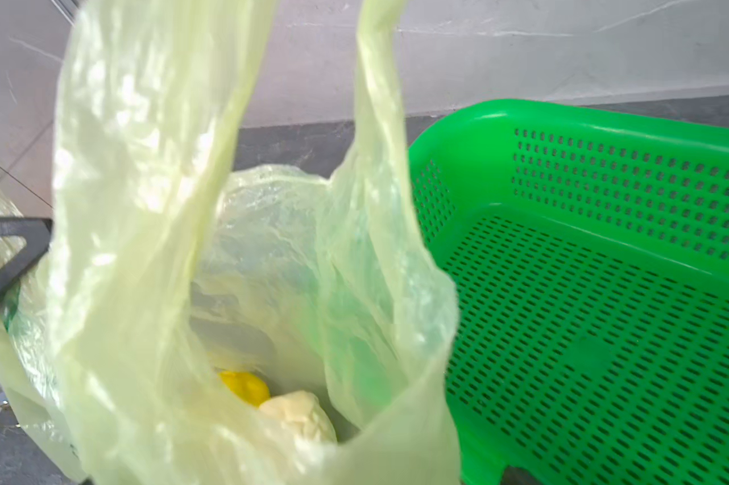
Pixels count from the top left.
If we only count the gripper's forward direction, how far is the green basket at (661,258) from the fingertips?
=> 21.7 cm ahead.
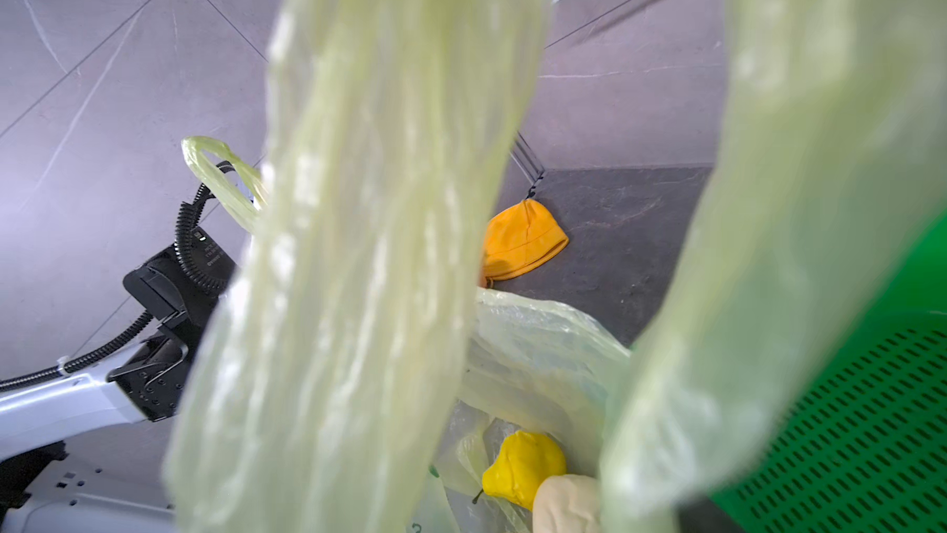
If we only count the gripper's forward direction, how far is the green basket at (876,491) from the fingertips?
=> 7.3 cm ahead.
